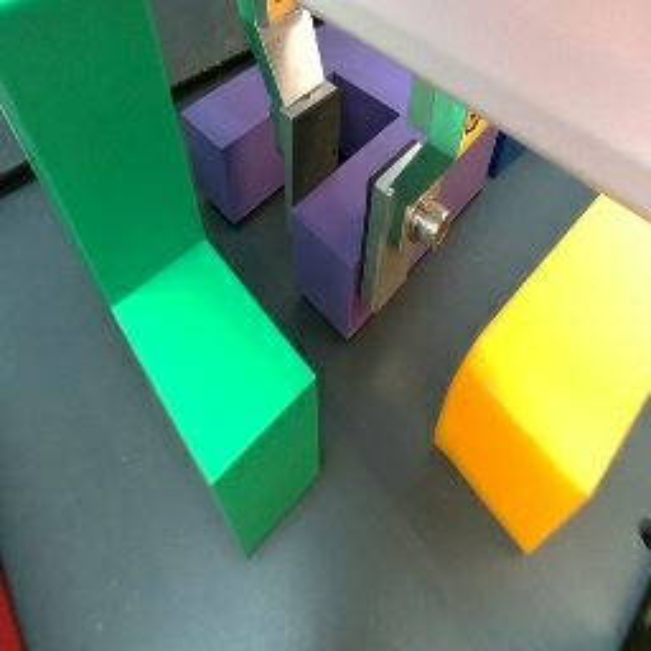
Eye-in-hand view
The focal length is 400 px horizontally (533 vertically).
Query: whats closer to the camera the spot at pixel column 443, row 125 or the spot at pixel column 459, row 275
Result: the spot at pixel column 443, row 125
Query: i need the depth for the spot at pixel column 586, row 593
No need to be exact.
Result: ~11 centimetres
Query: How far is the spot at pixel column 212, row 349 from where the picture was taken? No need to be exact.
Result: ~10 centimetres
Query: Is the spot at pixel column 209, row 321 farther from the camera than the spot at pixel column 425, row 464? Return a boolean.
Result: false
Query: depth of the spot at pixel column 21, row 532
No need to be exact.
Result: ~12 centimetres
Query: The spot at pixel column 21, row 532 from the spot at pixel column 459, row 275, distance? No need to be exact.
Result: ~17 centimetres
